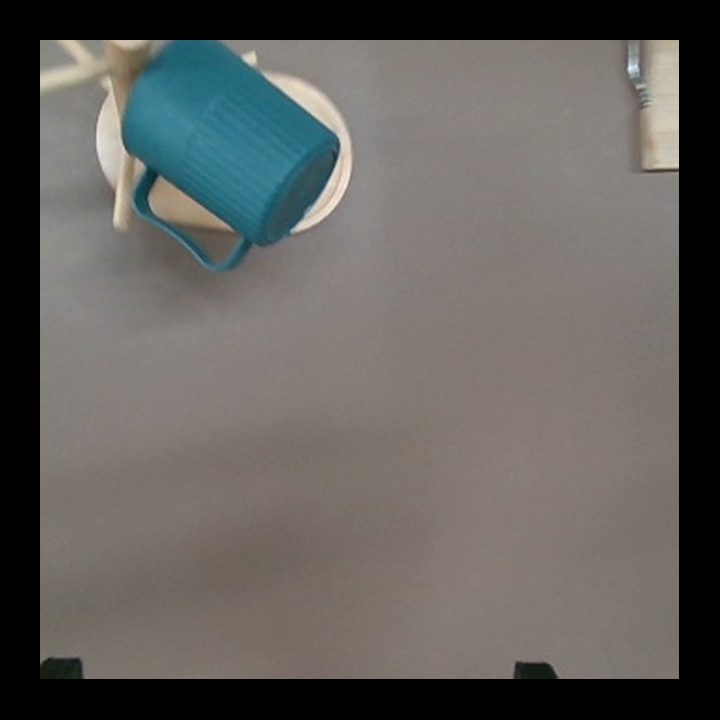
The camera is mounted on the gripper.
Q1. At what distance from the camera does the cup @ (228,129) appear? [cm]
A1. About 38.0 centimetres.

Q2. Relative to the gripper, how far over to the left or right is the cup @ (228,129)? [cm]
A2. 5.3 centimetres to the left.

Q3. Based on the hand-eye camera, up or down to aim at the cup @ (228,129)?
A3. Up.

